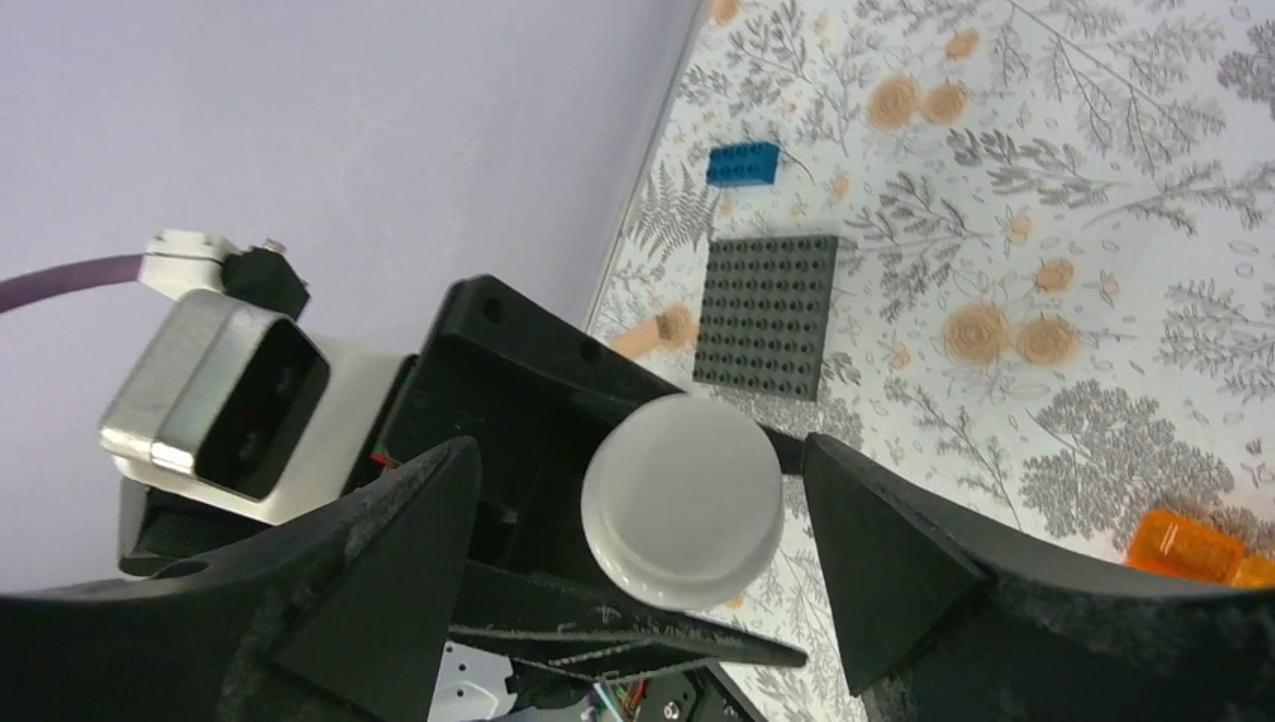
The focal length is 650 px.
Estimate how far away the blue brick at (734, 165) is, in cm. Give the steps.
True span: about 6.2 cm
Endpoints: (709, 167), (778, 162)
Span in the image = sqrt((778 - 709)^2 + (167 - 162)^2) = 69 px
Distance = focal length * true span / span in the image = 650 * 6.2 / 69 = 58.4 cm
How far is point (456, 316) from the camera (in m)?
0.190
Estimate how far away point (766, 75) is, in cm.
56.4
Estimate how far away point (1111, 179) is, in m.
0.362
